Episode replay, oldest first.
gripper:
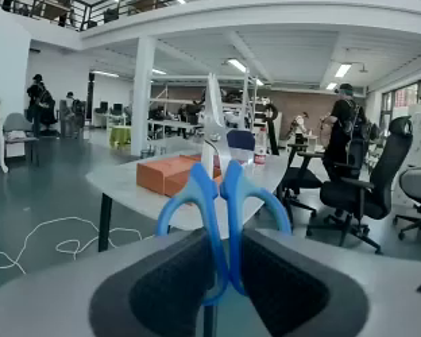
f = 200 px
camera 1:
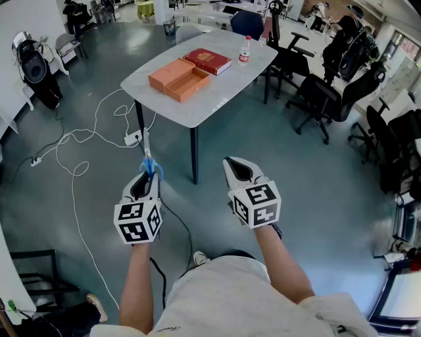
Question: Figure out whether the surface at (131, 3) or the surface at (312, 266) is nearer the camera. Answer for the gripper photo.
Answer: the surface at (312, 266)

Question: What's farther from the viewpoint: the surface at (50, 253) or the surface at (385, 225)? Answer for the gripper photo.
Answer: the surface at (385, 225)

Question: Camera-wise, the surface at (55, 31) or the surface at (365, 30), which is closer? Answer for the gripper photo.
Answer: the surface at (365, 30)

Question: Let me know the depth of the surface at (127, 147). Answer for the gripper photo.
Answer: 4.5 m

